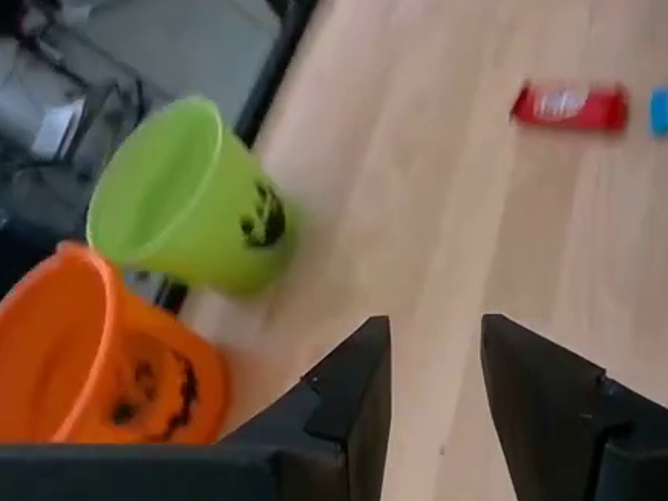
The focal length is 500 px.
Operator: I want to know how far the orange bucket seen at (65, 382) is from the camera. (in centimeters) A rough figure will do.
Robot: 39
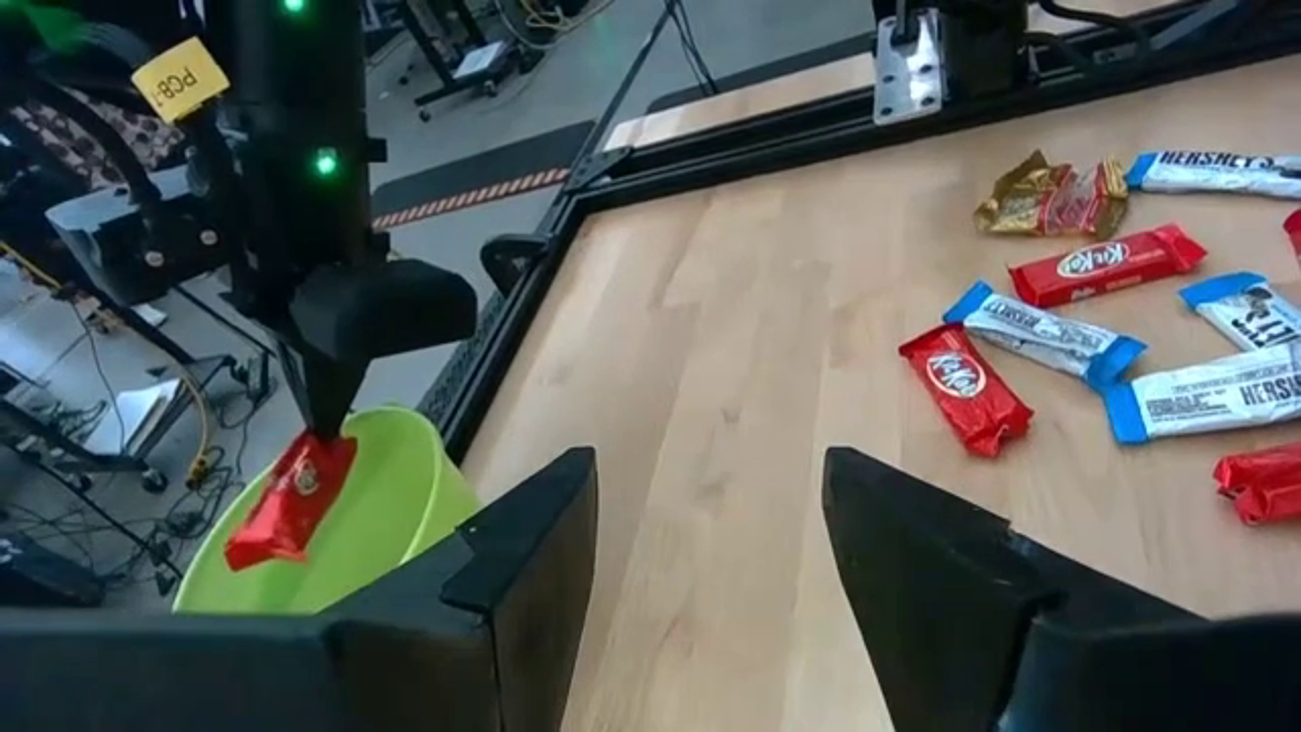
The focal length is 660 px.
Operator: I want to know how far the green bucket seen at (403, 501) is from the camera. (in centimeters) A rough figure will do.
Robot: 37
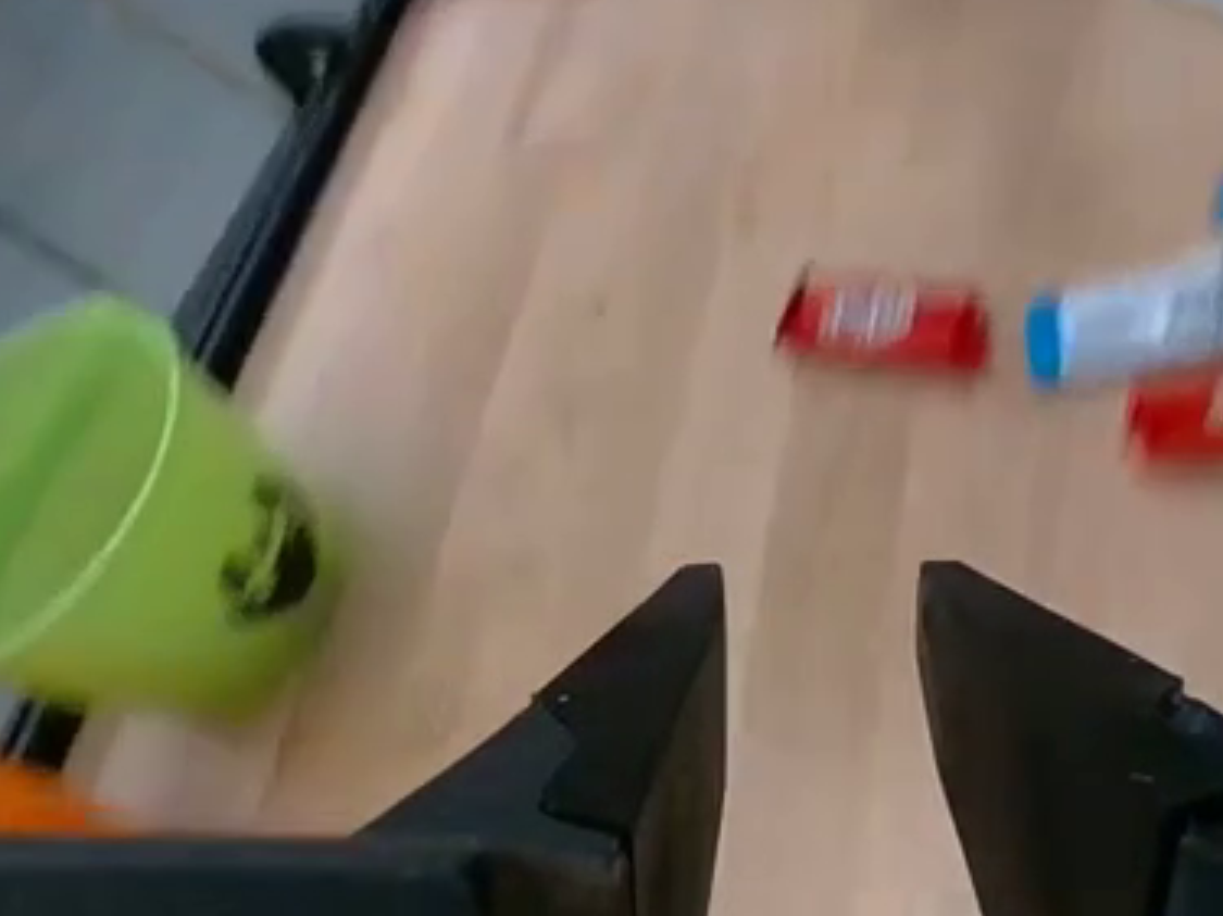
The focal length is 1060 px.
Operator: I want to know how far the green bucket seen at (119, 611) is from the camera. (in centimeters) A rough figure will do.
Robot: 34
